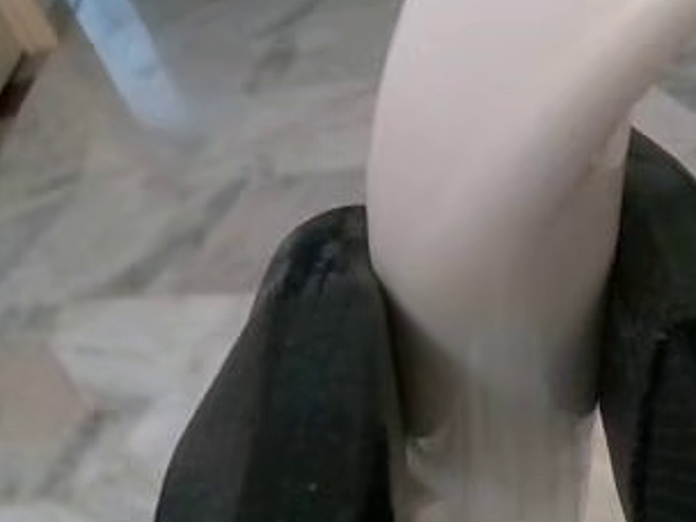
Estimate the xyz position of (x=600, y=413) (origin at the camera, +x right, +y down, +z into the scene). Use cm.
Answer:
(2.4, 1.4, 8.5)

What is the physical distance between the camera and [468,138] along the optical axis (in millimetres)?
62

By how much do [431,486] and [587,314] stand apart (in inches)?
0.92

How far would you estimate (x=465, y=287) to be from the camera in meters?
0.07

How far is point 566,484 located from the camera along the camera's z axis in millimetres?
92

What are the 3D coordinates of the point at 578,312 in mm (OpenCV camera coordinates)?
(18, 4, 73)

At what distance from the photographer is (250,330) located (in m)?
0.07

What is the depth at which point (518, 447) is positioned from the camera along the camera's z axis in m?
0.08

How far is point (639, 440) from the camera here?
7.3 centimetres

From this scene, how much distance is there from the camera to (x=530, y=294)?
69 mm

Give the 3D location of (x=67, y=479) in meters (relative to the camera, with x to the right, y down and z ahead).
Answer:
(-0.357, 0.278, 1.206)

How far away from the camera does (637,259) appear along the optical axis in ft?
0.25

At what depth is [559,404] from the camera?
0.264ft

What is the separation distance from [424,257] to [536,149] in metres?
0.01

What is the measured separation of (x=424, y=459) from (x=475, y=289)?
0.02 m

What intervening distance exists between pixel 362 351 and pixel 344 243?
17 mm

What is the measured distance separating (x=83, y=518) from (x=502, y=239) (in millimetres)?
1170
